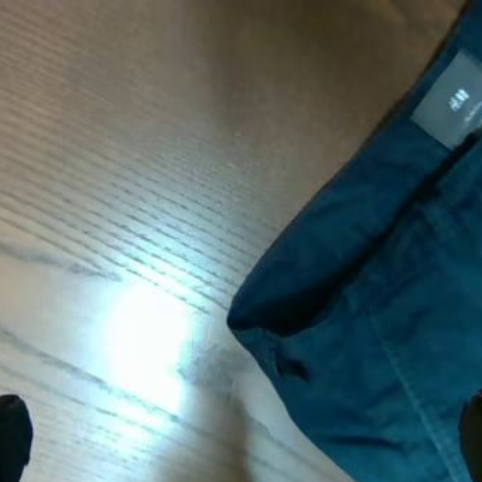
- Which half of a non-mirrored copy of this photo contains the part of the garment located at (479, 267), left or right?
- right
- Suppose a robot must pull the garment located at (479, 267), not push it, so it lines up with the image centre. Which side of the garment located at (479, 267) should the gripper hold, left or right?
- left
